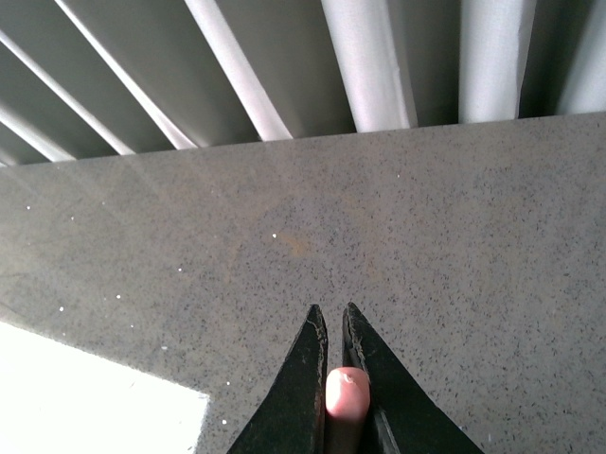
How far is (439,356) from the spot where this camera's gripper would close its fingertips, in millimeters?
244

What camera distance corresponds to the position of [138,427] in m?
0.348

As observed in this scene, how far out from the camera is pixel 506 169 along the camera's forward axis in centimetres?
38.3

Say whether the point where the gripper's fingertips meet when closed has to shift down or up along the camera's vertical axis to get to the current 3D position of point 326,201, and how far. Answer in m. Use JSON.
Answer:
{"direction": "up", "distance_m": 0.055}

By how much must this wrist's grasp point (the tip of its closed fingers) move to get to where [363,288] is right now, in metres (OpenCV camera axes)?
(0.049, 0.033, 0.258)

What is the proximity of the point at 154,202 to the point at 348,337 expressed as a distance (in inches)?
19.36

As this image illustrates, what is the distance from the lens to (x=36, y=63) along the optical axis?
0.467 meters

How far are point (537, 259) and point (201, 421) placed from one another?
0.329 metres

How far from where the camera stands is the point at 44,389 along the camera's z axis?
15.93 inches

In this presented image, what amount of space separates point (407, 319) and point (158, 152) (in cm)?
45.2

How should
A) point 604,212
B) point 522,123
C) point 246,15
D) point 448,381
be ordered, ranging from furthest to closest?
point 522,123, point 246,15, point 604,212, point 448,381

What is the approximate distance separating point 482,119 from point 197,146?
38.4cm

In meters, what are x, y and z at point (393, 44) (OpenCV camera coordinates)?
(0.087, -0.179, 0.360)

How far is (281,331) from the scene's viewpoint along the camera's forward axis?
1.178 feet

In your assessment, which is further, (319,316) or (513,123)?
(513,123)

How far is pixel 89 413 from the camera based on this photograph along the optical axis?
0.371m

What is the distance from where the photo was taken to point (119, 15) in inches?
15.78

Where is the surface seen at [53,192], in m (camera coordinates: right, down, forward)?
(-0.412, -0.064, 0.617)

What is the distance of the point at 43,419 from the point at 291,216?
0.334 m

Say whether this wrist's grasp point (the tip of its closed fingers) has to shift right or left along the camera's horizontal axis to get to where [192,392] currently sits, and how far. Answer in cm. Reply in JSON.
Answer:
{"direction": "left", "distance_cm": 11.1}

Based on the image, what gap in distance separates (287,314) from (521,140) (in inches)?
12.02

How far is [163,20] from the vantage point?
0.418m

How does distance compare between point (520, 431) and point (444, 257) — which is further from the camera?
point (444, 257)

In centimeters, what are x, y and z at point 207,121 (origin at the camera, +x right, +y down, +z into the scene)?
(-13.5, -15.6, 53.5)

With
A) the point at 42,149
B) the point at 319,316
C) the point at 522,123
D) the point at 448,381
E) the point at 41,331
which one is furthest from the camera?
the point at 42,149

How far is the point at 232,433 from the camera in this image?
1.051ft

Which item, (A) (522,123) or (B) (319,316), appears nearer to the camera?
(B) (319,316)
